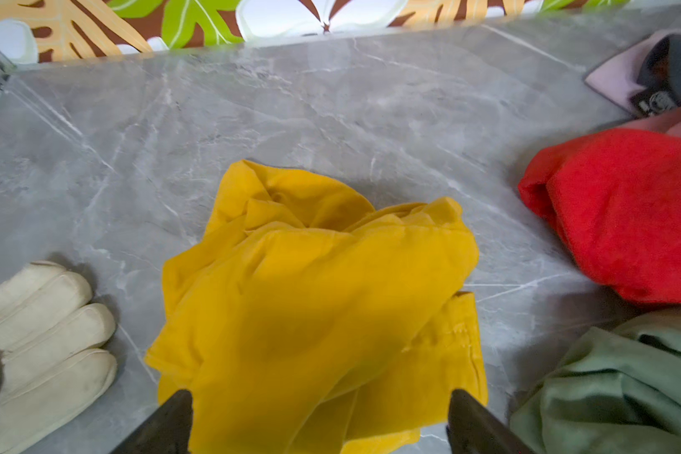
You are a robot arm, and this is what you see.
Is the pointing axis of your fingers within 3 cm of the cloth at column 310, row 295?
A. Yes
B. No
A.

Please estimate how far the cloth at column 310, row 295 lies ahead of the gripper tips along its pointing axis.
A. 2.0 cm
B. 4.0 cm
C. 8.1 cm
B.

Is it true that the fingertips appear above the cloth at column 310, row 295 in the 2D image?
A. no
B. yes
A.

